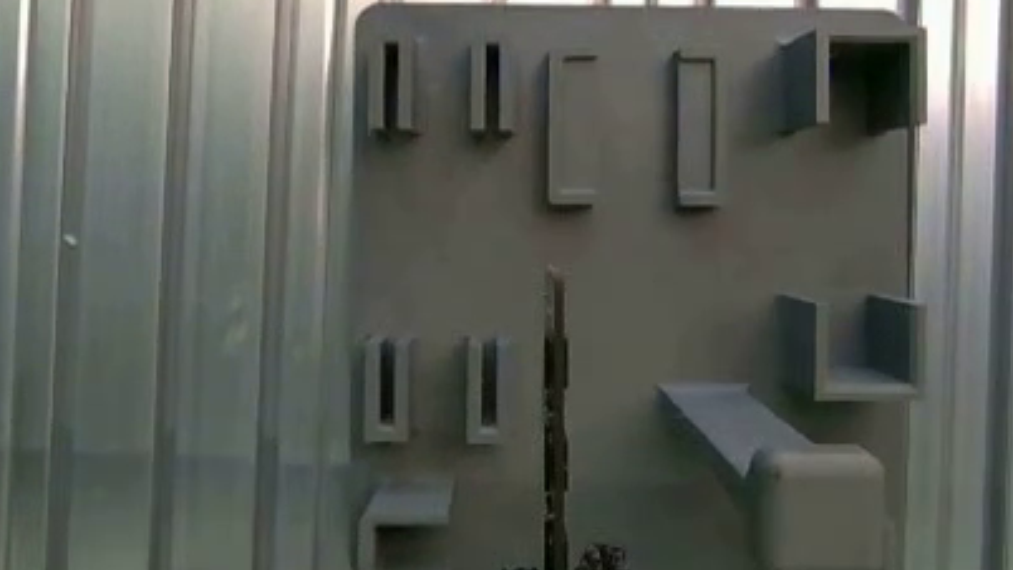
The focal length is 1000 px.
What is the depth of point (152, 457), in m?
0.376
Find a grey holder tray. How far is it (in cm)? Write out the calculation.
Location: (706, 162)
Opposite edges: (353, 300), (917, 305)
Apparent size = √((917 - 353)² + (305 - 300)²) = 564 px
Real size ≈ 19.8 cm
Depth = focal length × real size / apparent size = 1000 × 19.8 / 564 = 35.1 cm
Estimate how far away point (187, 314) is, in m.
0.376
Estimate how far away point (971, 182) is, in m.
0.376
